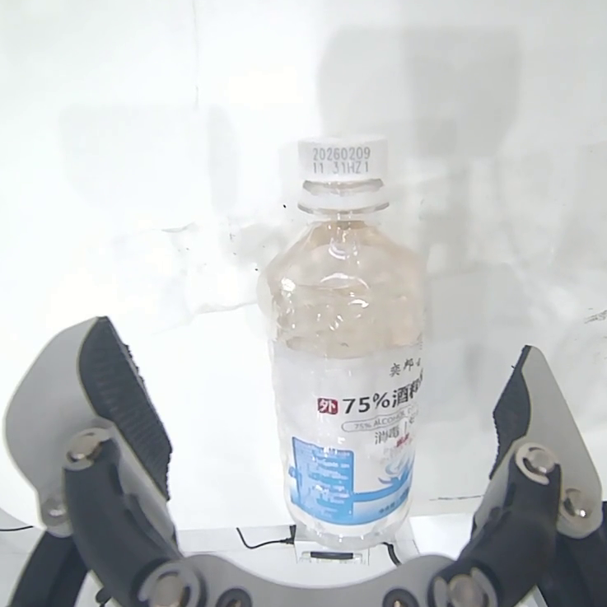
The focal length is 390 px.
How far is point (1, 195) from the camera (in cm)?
17.7
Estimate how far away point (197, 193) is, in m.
0.171
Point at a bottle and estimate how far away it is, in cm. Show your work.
Position in the image: (345, 291)
Endpoints: (271, 345), (421, 341)
Size in the image = √((421 - 271)² + (345 - 341)²) = 150 px
Actual size ≈ 5.5 cm
Depth = focal length · actual size / size in the image = 390 · 5.5 / 150 = 14.3 cm
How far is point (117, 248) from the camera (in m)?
0.187
